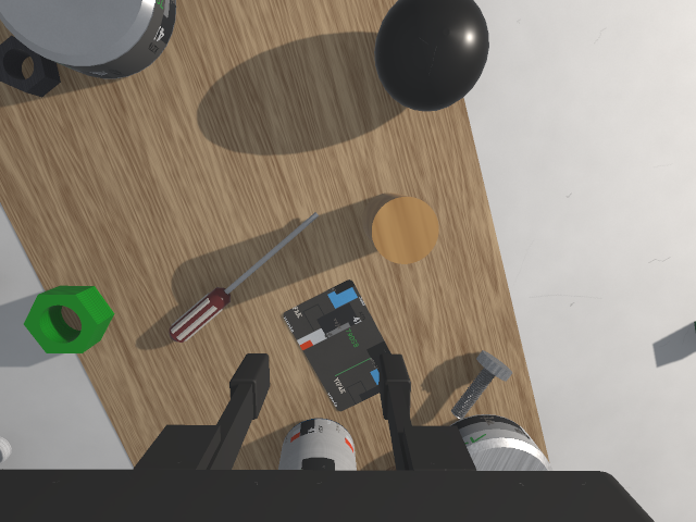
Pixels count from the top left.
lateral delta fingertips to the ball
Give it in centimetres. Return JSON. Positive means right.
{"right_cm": 4.9}
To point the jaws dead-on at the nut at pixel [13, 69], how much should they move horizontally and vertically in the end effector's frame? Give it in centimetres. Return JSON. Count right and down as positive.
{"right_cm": -18.3, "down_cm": -14.2}
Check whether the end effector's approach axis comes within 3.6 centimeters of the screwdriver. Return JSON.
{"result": false}
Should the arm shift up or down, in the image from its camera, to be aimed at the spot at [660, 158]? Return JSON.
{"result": "up"}
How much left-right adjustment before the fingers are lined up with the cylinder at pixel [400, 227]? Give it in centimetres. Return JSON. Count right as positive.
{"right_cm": 3.7}
